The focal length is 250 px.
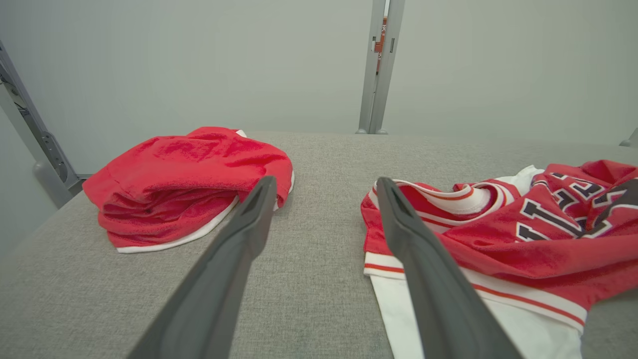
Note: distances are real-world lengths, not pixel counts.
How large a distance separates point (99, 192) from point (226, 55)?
51.7cm

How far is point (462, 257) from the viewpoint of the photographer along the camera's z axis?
0.605 ft

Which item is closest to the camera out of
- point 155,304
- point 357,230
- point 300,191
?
point 155,304

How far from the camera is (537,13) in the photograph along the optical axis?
59.6 cm

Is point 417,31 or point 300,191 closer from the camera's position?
point 300,191

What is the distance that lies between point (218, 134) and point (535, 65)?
865 mm

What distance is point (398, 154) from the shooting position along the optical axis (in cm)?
36.5

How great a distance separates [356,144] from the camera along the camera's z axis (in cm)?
40.0

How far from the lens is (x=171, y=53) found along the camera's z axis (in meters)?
0.621

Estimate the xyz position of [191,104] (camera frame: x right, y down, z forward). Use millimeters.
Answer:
(-365, -196, 694)

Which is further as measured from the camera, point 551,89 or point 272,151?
point 551,89

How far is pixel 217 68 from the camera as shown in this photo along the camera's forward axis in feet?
2.123

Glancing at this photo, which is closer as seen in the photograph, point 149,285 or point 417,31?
point 149,285

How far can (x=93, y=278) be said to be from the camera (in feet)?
0.636

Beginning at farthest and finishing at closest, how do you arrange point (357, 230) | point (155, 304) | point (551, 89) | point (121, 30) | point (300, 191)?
point (551, 89)
point (121, 30)
point (300, 191)
point (357, 230)
point (155, 304)

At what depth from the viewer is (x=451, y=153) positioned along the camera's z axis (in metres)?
0.377

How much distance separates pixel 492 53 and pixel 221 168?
30.31 inches

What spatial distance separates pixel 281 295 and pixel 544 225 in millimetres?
205

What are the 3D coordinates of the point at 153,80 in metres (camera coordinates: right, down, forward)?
(-0.452, -0.252, 0.654)

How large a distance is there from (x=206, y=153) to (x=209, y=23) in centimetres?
47.7

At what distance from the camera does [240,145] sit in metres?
0.312

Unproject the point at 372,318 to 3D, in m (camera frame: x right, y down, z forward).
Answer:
(0.039, 0.106, 0.174)

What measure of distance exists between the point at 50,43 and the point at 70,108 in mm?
179
